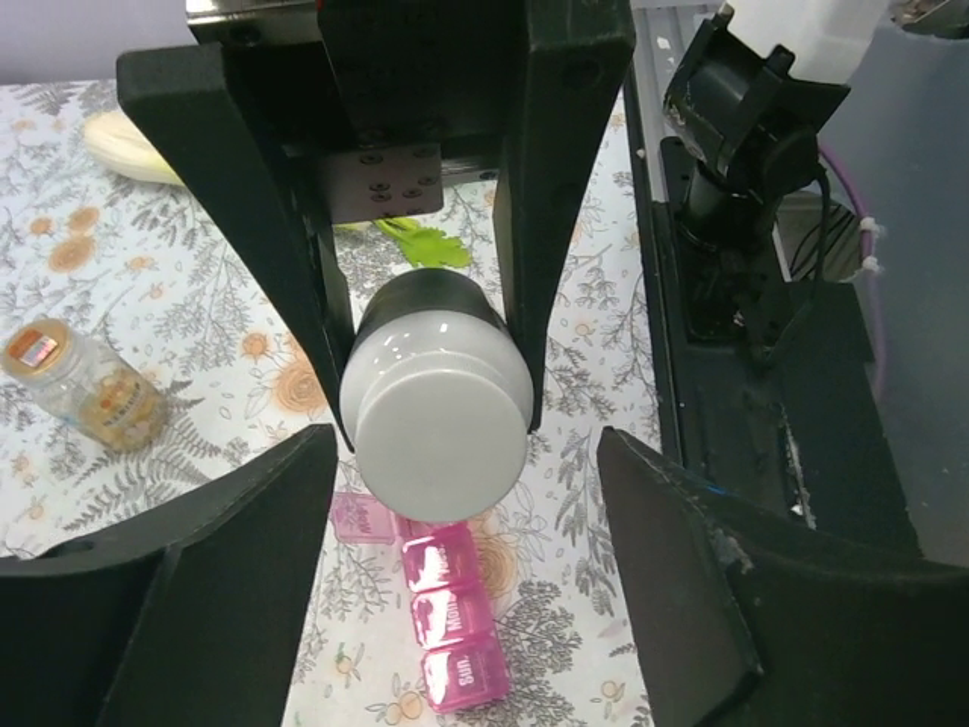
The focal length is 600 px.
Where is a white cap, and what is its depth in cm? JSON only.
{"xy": [435, 394], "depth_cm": 12.7}
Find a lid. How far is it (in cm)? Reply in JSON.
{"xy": [35, 349], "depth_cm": 32.5}
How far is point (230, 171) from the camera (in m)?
0.127
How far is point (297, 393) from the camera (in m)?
0.406
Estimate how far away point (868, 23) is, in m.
0.288
